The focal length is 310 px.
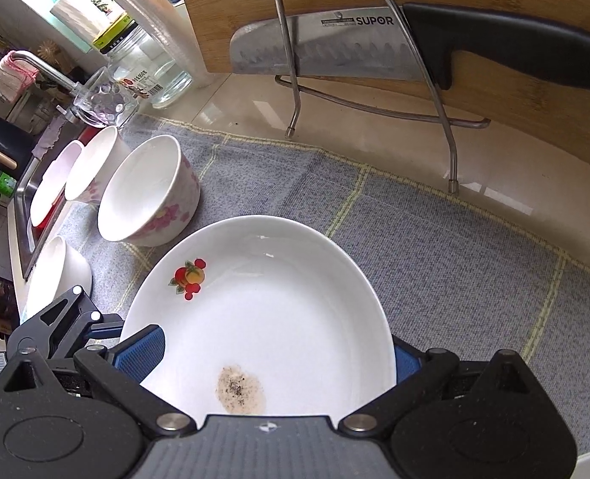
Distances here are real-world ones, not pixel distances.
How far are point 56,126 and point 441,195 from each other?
3.878 ft

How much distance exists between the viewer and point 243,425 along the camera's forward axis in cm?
5.4

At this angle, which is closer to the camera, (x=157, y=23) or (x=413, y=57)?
(x=413, y=57)

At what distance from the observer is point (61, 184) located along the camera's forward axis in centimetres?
53.5

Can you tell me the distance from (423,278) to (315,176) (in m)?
0.111

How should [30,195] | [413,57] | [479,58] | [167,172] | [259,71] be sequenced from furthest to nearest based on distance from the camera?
[30,195] > [167,172] > [259,71] > [413,57] > [479,58]

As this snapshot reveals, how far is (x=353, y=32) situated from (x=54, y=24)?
0.872 m

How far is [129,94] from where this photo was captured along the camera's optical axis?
0.425 meters

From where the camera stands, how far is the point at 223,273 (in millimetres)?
177

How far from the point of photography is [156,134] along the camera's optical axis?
0.373 meters

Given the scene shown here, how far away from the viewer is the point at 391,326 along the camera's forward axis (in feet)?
0.562

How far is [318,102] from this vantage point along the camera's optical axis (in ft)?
0.884

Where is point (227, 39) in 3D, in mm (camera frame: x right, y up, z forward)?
(-53, 171, 226)

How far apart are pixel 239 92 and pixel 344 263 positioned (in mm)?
286

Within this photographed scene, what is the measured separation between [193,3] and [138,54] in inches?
6.82

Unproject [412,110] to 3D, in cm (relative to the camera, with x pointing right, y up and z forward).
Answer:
(9.4, 10.2, 22.5)

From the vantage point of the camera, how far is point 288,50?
7.32 inches

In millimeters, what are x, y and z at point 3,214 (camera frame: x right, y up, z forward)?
(-1731, 186, 1289)

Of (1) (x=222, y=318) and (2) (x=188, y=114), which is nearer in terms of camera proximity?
(1) (x=222, y=318)

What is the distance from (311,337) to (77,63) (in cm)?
109.8

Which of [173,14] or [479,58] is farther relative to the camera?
[173,14]

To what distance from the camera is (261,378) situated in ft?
0.484

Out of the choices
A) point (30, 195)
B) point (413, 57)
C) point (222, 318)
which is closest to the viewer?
point (413, 57)
